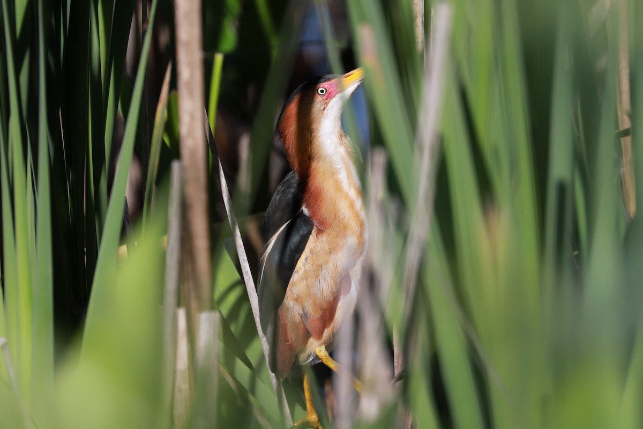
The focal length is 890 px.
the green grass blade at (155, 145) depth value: 0.665 meters
